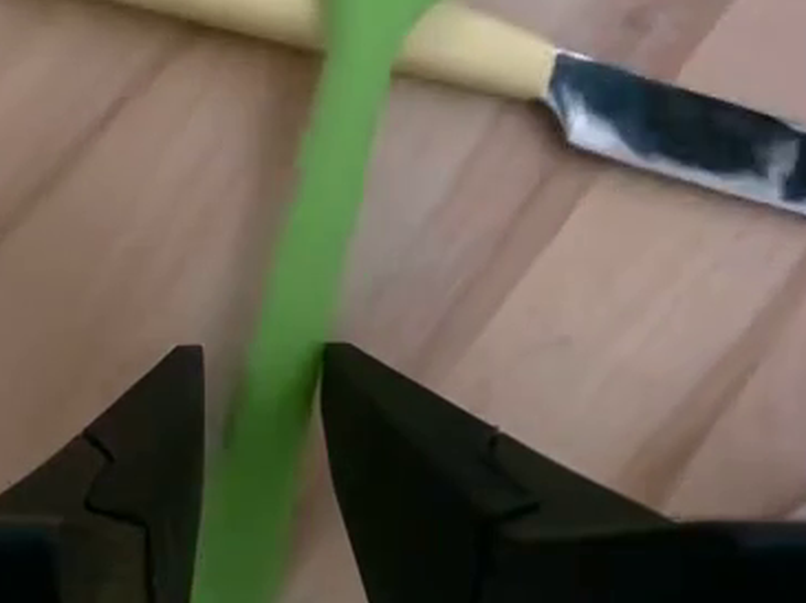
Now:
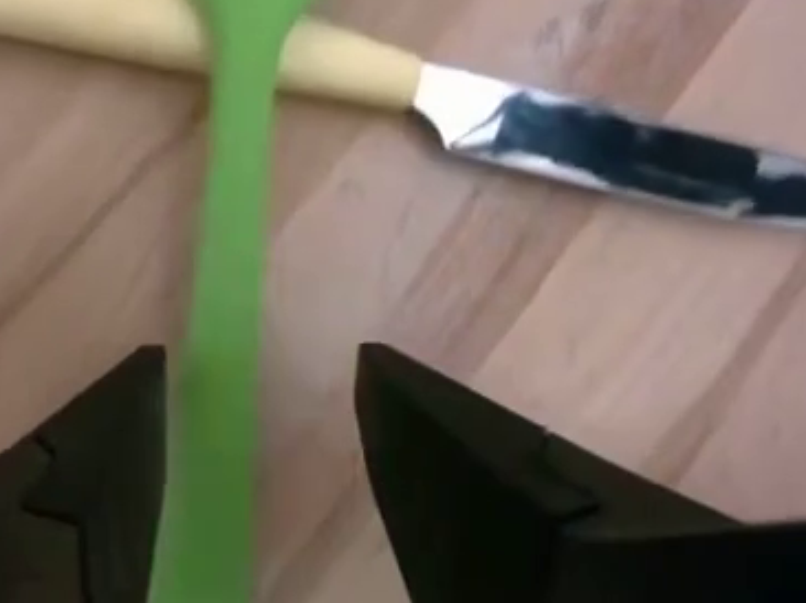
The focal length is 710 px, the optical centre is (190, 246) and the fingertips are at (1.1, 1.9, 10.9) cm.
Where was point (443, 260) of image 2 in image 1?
[445, 219]
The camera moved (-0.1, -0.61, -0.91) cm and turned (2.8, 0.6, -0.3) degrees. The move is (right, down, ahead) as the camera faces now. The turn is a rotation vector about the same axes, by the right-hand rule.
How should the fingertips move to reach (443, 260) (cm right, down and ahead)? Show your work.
Same point in image 1: (445, 219)
Lens distortion: small
With the camera's turn undone = (445, 219) rotated by (-2.8, -0.6, 0.3) degrees = (437, 255)
Disparity in x = 437 − 443 = -6 px, too small to triangulate
Depth ≈ 12.0 cm
Right of the camera = (x − centre x) × depth ÷ focal length = (443 − 190) × 12.0 ÷ 710 = 4.3 cm
Down from the camera = (y − centre y) × depth ÷ focal length = (260 − 246) × 12.0 ÷ 710 = 0.2 cm
Offset = (right, down, depth) − fingertips = (4.3, 0.2, 12.0) − (1.1, 1.9, 10.9) = (3.2, -1.7, 1.1) cm
Between the fingers? no
